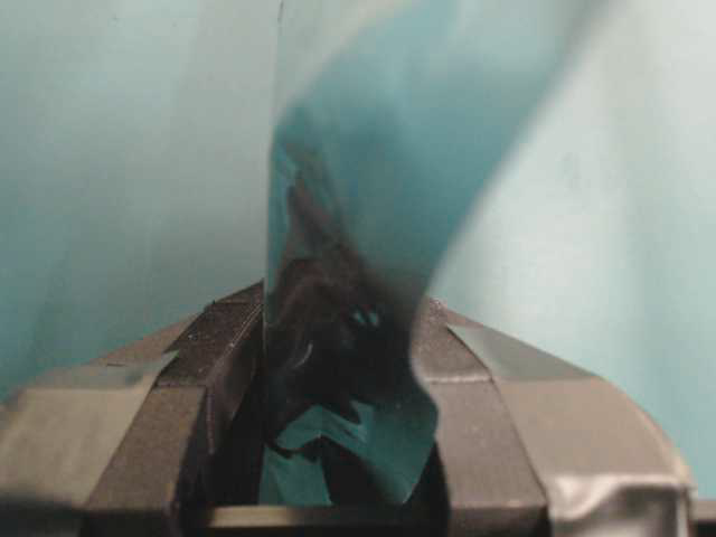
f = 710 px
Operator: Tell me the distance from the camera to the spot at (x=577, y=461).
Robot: 7.2cm
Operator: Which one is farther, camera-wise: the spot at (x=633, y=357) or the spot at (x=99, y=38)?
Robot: the spot at (x=99, y=38)
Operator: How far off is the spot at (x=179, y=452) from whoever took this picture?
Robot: 7.5cm
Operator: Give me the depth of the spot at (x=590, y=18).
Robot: 21.4cm
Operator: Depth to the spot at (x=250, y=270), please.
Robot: 16.8cm
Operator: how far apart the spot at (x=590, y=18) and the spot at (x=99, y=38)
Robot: 14.3cm
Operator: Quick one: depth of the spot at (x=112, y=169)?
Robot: 17.7cm
